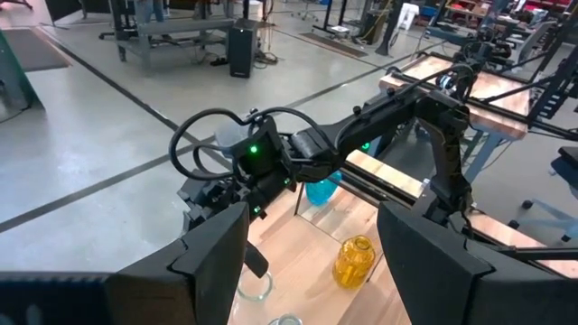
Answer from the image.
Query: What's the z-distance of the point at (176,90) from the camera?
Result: 3126 mm.
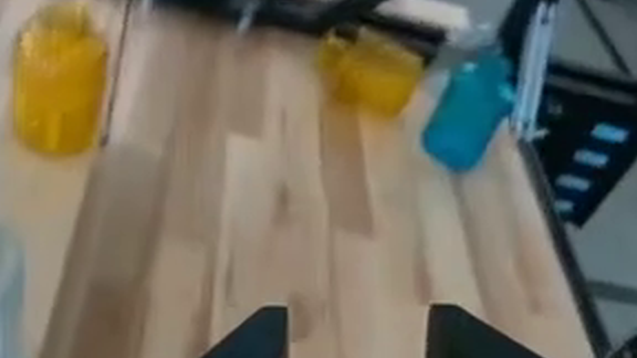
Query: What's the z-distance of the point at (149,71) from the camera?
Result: 685 mm.
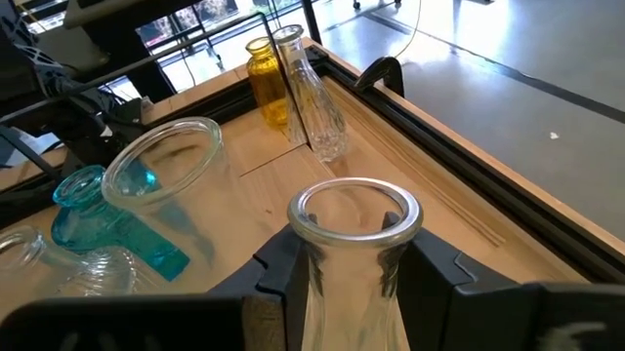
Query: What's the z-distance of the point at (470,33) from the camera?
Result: 2247 mm.
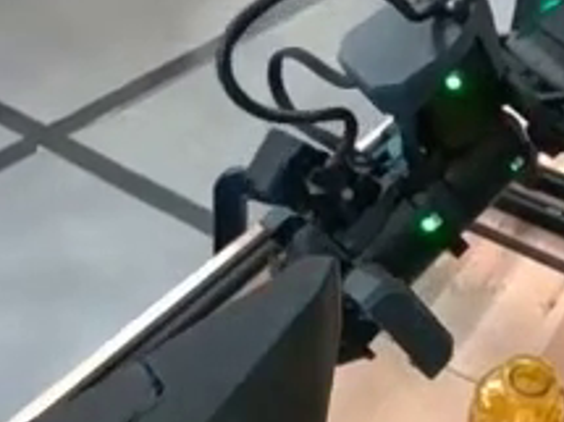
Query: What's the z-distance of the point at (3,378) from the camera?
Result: 1785 mm.
